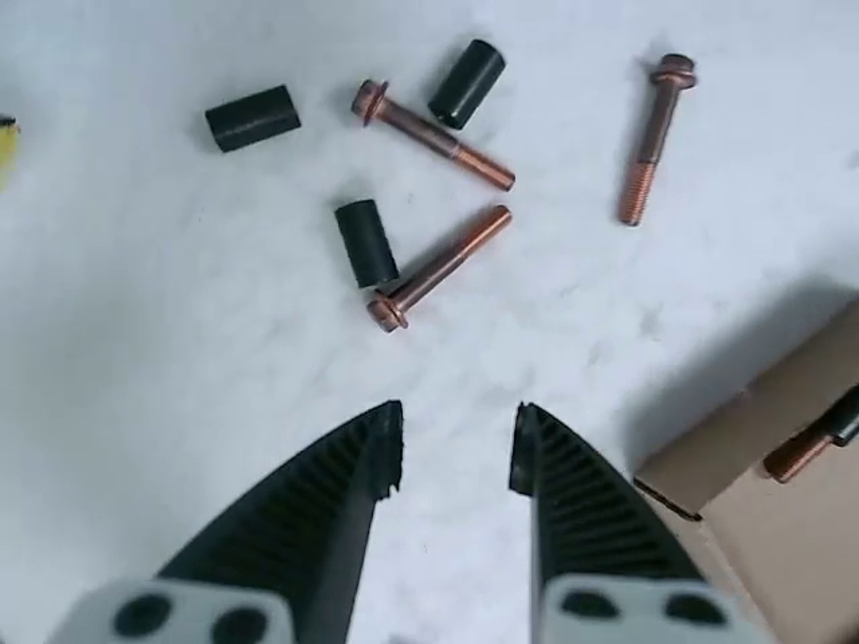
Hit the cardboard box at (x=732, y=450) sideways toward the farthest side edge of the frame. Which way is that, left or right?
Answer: Left.
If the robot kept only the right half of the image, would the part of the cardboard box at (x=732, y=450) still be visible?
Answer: Yes.
